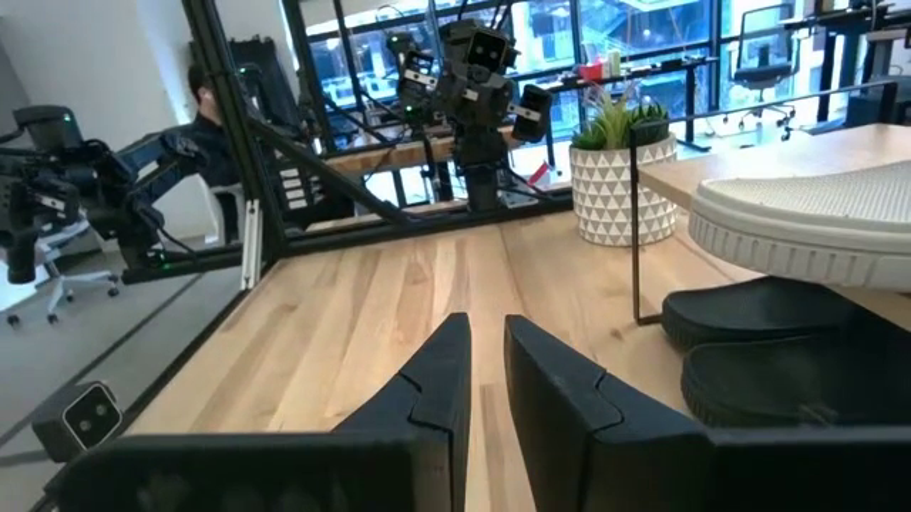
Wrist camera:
Input: Quick one: is the black slide near (766, 307) leftward of the tool tip?
Output: no
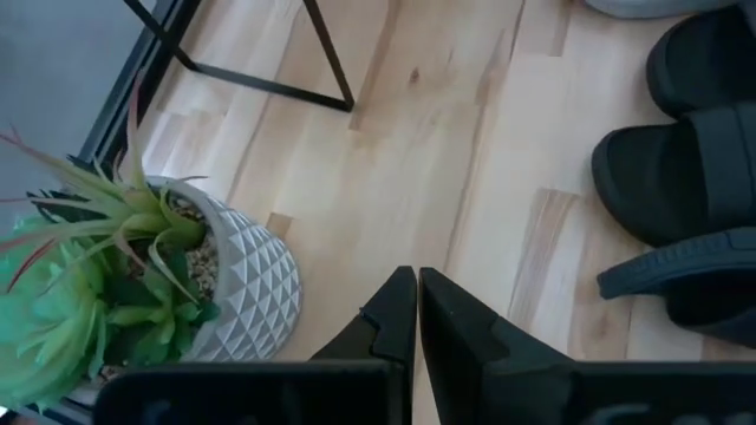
Input: Quick one: is the black slide near (702, 58) leftward of the tool tip?
Output: no
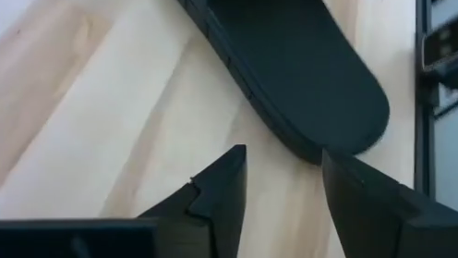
Input: Quick one: is the black slide near (254, 29) leftward of the tool tip?
Output: yes
